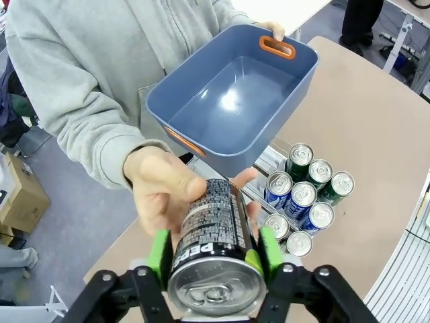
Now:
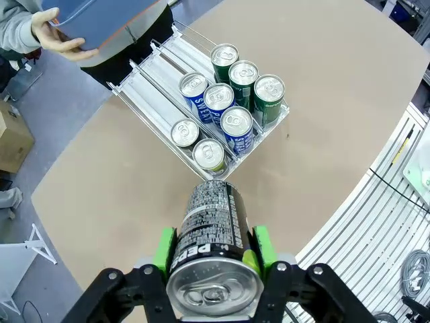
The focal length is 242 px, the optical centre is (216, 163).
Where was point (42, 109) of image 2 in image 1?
[57, 169]
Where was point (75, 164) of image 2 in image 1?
[139, 249]
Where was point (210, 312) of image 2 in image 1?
moved
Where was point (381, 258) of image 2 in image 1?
[414, 295]
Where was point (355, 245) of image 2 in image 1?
[393, 290]
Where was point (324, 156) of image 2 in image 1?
[373, 226]
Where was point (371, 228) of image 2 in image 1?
[404, 274]
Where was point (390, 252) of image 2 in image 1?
[421, 289]
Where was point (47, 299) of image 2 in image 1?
out of view
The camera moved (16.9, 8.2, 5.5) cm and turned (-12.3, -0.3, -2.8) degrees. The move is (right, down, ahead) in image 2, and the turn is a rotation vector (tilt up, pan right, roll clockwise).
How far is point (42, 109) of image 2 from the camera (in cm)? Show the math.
Match in image 1: (57, 169)
Lens distortion: too large to triangulate
Estimated depth ≈ 175.2 cm
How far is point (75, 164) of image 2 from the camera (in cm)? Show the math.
Match in image 1: (139, 249)
Lens distortion: too large to triangulate
Estimated depth ≈ 57.2 cm
